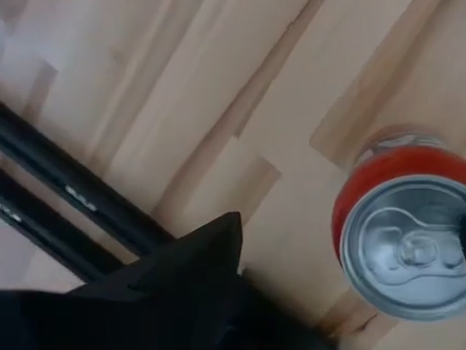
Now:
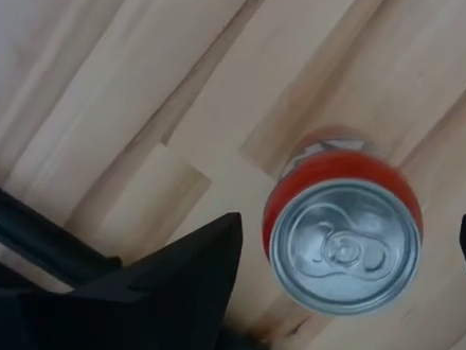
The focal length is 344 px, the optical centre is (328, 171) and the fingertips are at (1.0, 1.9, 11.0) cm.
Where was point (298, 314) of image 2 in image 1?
[365, 311]
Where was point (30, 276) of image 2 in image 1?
[122, 258]
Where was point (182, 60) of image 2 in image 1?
[253, 56]
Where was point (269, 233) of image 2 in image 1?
[340, 230]
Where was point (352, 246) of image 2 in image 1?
[426, 246]
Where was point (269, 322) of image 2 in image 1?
[337, 318]
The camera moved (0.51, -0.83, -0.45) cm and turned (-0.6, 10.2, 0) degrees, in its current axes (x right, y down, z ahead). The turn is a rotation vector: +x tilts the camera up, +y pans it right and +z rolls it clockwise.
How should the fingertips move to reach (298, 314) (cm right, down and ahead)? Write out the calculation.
In image 1: (365, 311)
Lens distortion: small
With the camera's turn undone = (365, 311) rotated by (0.6, -10.2, 0) degrees = (304, 306)
Parallax in y = 306 - 314 = -8 px, too small to triangulate
Depth by eye ~ 26.8 cm
Right of the camera = (x - centre x) * depth / focal length = (298 - 328) * 26.8 / 344 = -2.3 cm
Down from the camera = (y - centre y) * depth / focal length = (314 - 171) * 26.8 / 344 = 11.1 cm
From the fingertips = (right, down, depth) - fingertips = (-2.3, 11.1, 26.8) - (1.0, 1.9, 11.0) = (-3.3, 9.2, 15.8) cm
Between the fingers? no
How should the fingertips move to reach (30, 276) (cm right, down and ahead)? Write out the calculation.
In image 1: (122, 258)
Lens distortion: small
With the camera's turn undone = (122, 258) rotated by (0.6, -10.2, 0) degrees = (29, 266)
Parallax in y = 266 - 276 = -10 px
Pixels from centre = 266 - 171 = 95 px
Depth = (focal length * move down - pixels from centre * move ahead) / parallax = (344 * (-0.83) - 95 * (-0.45)) / (-10) = (-285.52 - (-42.75)) / (-10) = -242.77 / (-10) = 24.3 cm
Right of the camera ~ -21.4 cm
Down from the camera ~ 7.5 cm
From the fingertips = (right, down, depth) - fingertips = (-21.4, 7.5, 24.3) - (1.0, 1.9, 11.0) = (-22.4, 5.6, 13.3) cm
Between the fingers? no
